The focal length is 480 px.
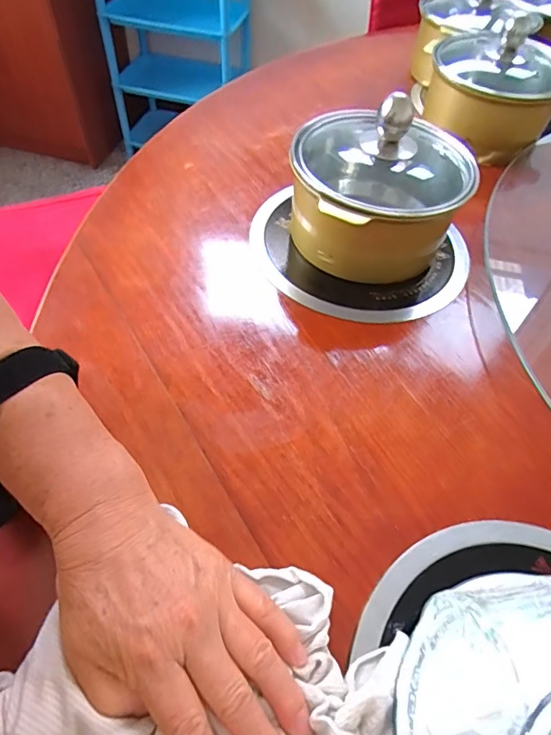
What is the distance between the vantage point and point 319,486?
1.085 feet

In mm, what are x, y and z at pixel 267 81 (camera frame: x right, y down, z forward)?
(-11, -412, 689)

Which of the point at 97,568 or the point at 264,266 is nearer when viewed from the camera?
the point at 97,568

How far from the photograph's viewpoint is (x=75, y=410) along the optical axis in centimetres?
27.1

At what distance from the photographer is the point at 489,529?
0.318 metres

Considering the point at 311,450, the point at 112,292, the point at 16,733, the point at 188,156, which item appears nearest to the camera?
the point at 16,733

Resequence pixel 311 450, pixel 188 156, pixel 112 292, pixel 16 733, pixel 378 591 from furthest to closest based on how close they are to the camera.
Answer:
pixel 188 156
pixel 112 292
pixel 311 450
pixel 378 591
pixel 16 733

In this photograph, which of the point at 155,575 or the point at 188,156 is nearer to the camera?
the point at 155,575

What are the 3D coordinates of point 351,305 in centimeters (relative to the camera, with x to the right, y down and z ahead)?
(7.1, -5.8, 44.2)

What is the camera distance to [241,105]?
0.655 m

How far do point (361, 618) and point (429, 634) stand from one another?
0.040m

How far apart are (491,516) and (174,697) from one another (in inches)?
8.88

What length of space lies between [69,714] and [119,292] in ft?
1.022

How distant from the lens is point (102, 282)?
1.423 feet

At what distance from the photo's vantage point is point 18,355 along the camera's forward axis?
26.8 centimetres

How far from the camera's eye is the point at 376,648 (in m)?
0.272

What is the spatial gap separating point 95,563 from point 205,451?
118 mm

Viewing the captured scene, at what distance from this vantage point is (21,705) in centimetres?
22.2

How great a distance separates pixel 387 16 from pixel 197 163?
2.343 feet

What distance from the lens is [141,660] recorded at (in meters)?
0.220

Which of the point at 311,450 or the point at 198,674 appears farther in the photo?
the point at 311,450

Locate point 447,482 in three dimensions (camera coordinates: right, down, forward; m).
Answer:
(0.122, 0.082, 0.338)

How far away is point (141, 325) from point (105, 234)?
128mm
